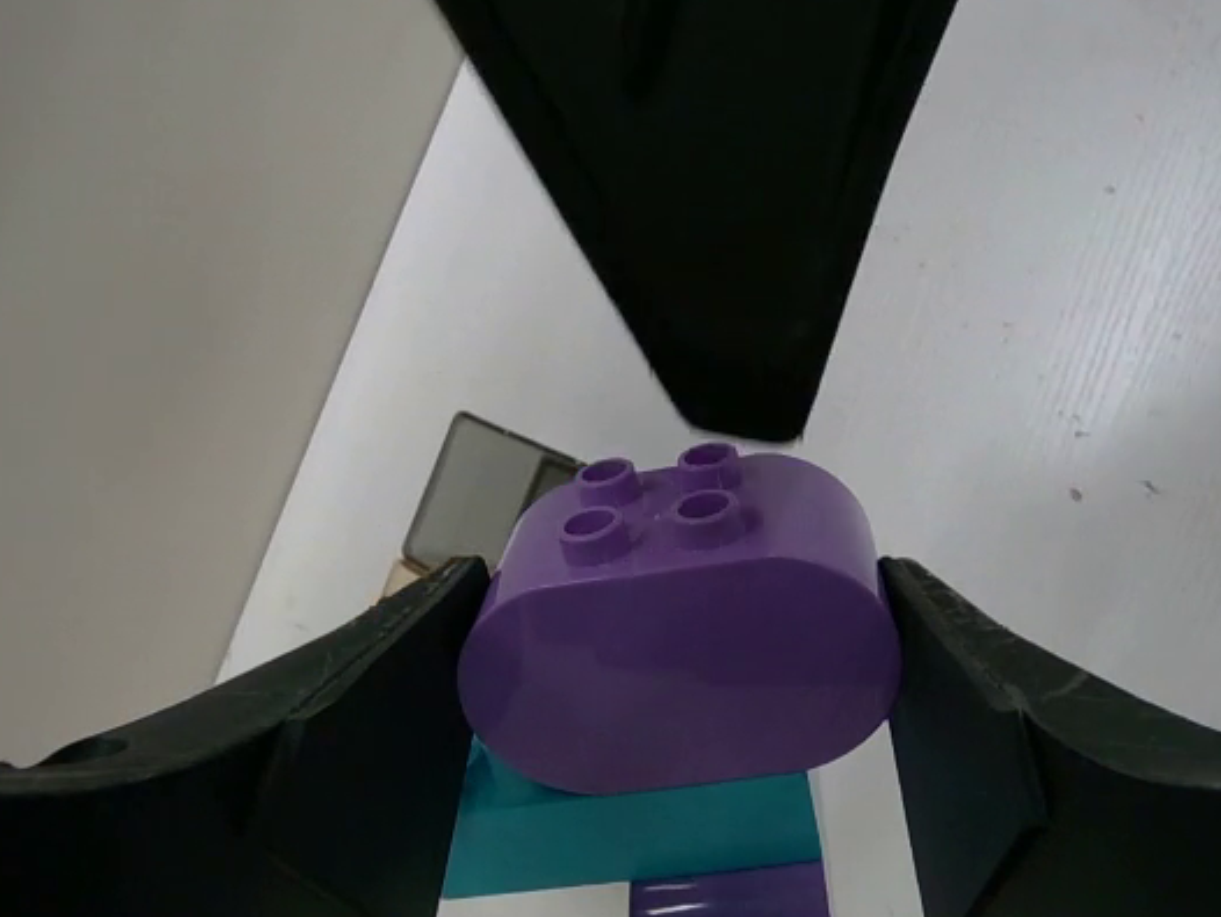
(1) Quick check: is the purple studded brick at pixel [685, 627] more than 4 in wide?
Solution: No
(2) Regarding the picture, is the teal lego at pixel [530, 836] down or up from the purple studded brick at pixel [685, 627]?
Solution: Down
